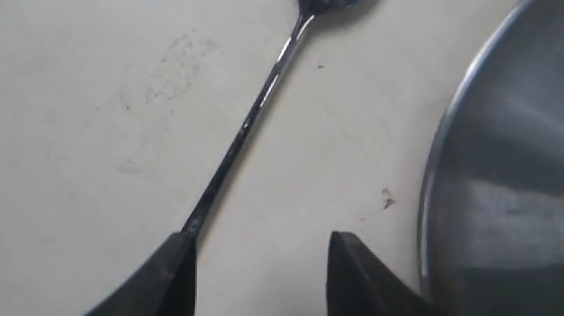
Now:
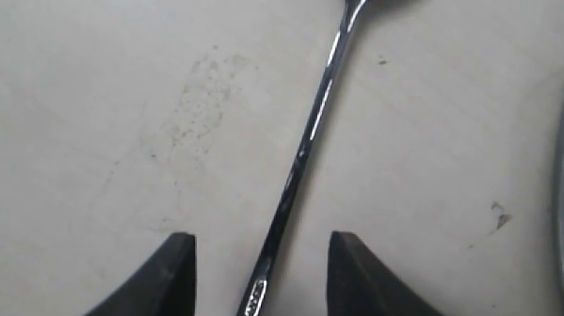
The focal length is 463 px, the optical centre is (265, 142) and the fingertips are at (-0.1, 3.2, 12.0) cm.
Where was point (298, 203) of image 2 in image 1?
[236, 166]
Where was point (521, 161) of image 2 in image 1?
[409, 160]
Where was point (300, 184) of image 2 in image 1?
[241, 151]
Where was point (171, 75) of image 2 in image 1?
[154, 46]
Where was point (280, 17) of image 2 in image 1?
[247, 17]
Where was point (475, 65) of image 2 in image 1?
[388, 82]
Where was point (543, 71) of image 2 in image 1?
[436, 96]
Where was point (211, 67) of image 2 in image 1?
[187, 45]
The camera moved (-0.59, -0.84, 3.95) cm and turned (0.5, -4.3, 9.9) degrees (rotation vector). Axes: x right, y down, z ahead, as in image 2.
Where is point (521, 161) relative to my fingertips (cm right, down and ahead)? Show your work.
Same point in image 1: (409, 160)
Lens distortion: small
Corrected for the turn = (409, 160) rotated by (-0.5, 4.3, -9.9) degrees = (449, 136)
Shift in x = 449 - 521 = -72 px
Pixels from centre = 449 - 265 = 184 px
Depth = (focal length × move right - pixels from centre × move ahead) / shift = (463 × (-0.59) - 184 × 3.95) / (-72) = (-273.17 - 726.8) / (-72) = -999.97 / (-72) = 13.9 cm
Right of the camera = (x - centre x) × depth / focal length = (521 - 265) × 13.9 / 463 = 7.7 cm
Down from the camera = (y - centre y) × depth / focal length = (161 - 142) × 13.9 / 463 = 0.6 cm
Offset = (right, down, depth) - fingertips = (7.7, 0.6, 13.9) - (-0.1, 3.2, 12.0) = (7.8, -2.6, 1.9) cm
Between the fingers? no
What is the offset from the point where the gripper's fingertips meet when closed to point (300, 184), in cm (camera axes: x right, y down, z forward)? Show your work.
Same point in image 1: (241, 151)
Lens distortion: small
Corrected for the turn = (241, 151) rotated by (-0.5, 4.3, -9.9) degrees = (278, 156)
Shift in y = 156 - 184 = -28 px
Pixels from centre = 156 - 142 = 14 px
Depth = (focal length × move down - pixels from centre × move ahead) / shift = (463 × (-0.84) - 14 × 3.95) / (-28) = (-388.92 - 55.3) / (-28) = -444.22 / (-28) = 15.9 cm
Right of the camera = (x - centre x) × depth / focal length = (300 - 265) × 15.9 / 463 = 1.2 cm
Down from the camera = (y - centre y) × depth / focal length = (184 - 142) × 15.9 / 463 = 1.4 cm
Offset = (right, down, depth) - fingertips = (1.2, 1.4, 15.9) - (-0.1, 3.2, 12.0) = (1.3, -1.8, 3.9) cm
Between the fingers? no
